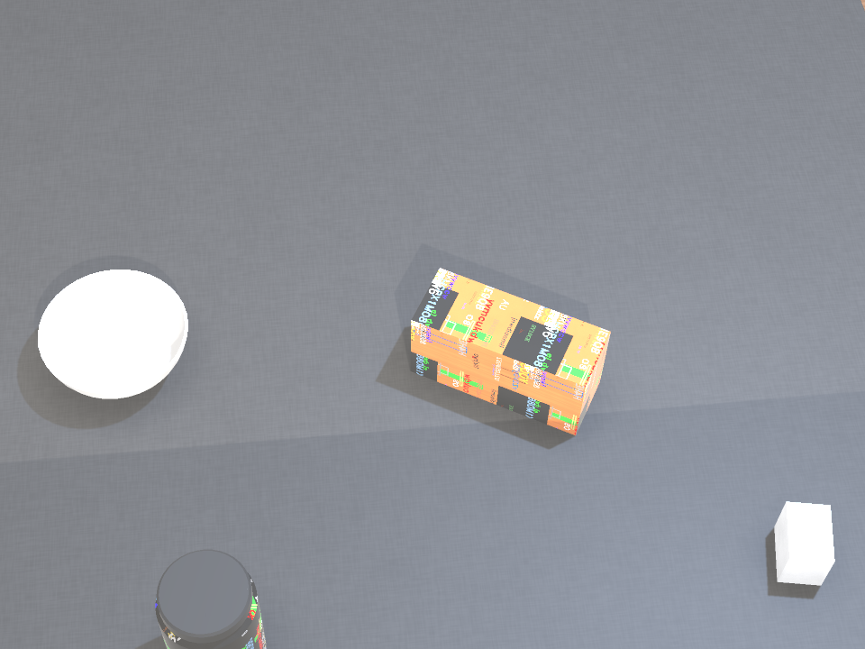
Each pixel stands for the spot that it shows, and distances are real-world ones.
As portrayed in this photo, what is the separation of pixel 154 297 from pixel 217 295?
67 mm

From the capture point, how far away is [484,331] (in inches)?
52.96

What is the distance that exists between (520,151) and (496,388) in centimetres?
30.8

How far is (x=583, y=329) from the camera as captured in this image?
1.349 metres

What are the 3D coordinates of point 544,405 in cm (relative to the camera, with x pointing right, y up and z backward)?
(10.1, -7.3, -136.9)

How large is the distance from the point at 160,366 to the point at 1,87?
406mm

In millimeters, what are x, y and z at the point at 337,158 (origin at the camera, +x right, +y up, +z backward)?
(-98, 171, -1565)

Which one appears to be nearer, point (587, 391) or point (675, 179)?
point (587, 391)

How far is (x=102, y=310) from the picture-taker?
4.705ft

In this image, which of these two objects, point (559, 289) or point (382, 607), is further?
point (559, 289)

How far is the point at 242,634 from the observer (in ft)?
3.809

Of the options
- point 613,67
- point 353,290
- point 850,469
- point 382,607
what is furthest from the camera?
point 613,67

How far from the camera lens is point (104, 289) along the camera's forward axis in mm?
1428

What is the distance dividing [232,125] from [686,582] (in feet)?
2.188

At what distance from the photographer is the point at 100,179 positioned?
1.542 m

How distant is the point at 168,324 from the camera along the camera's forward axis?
142.2 cm

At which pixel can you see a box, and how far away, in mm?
(507, 351), 1334 mm

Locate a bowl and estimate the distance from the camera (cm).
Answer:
(113,333), 143.4 cm

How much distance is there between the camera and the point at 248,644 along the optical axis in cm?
118.4
